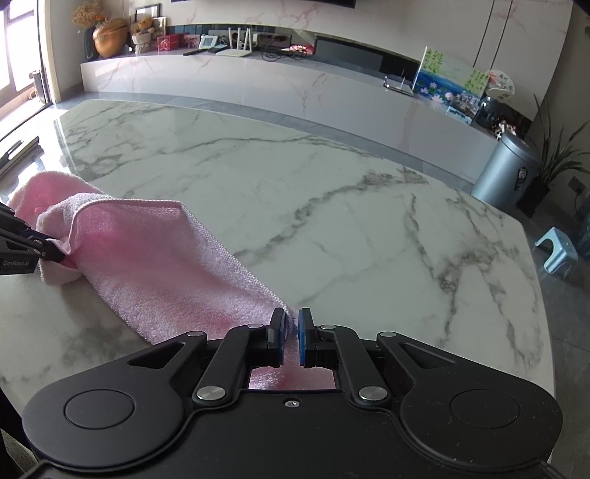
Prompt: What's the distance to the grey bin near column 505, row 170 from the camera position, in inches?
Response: It's about 36.4 inches away.

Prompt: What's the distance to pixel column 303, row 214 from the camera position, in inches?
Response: It's about 12.8 inches away.

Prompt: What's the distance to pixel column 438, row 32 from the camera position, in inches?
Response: It's about 37.1 inches away.

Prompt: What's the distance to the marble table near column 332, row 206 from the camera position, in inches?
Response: It's about 13.4 inches away.

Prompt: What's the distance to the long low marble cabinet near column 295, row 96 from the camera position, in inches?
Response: It's about 50.6 inches away.

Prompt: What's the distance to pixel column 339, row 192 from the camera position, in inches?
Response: It's about 14.3 inches away.

